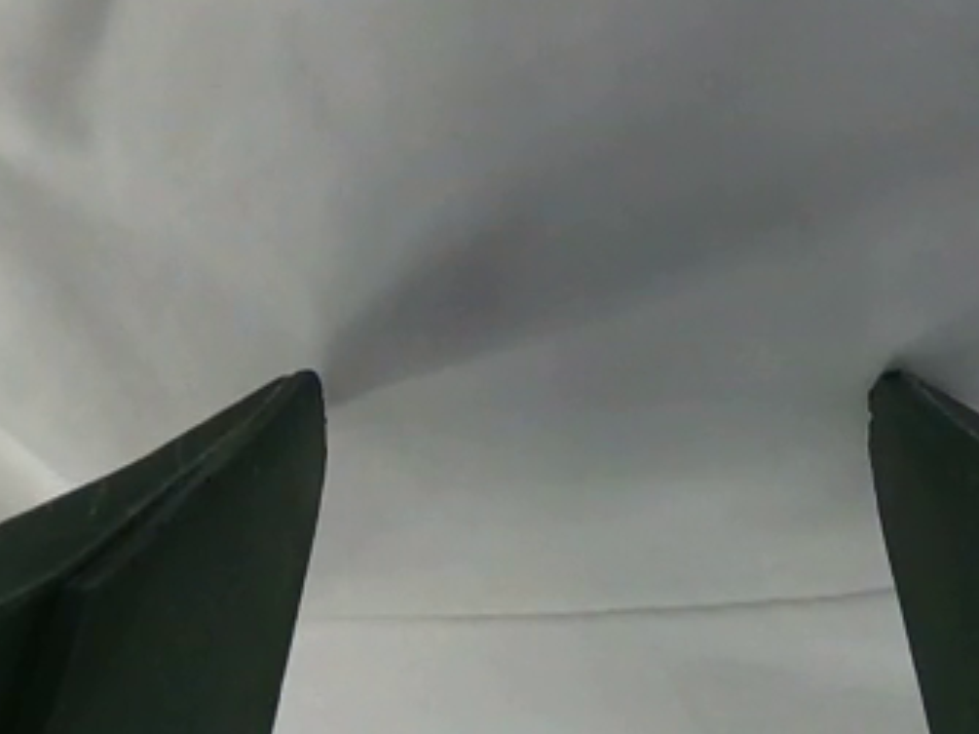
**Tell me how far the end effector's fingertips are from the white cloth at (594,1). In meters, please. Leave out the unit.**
0.052

